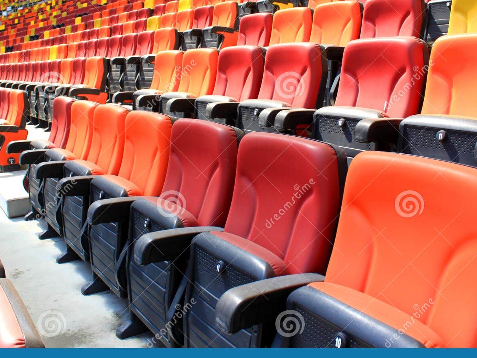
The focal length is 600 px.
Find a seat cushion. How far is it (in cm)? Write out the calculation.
Position in the image: (382, 313)
Edge pixels: (310, 284), (445, 345)
Apparent size = √((445 − 310)² + (345 − 284)²) = 148 px
Physical size ≈ 35.0 cm
Depth = focal length × physical size ÷ apparent size = 600 × 35.0 ÷ 148 = 141.9 cm
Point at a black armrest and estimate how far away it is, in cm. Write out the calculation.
Position in the image: (258, 300)
Edge pixels: (216, 321), (322, 275)
Apparent size = √((322 − 216)² + (321 − 275)²) = 116 px
Physical size ≈ 28.8 cm
Depth = focal length × physical size ÷ apparent size = 600 × 28.8 ÷ 116 = 149.0 cm
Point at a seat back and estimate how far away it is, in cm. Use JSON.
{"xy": [427, 244], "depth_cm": 147.2}
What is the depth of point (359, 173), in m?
1.62
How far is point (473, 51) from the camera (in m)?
2.24
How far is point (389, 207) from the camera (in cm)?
155.9
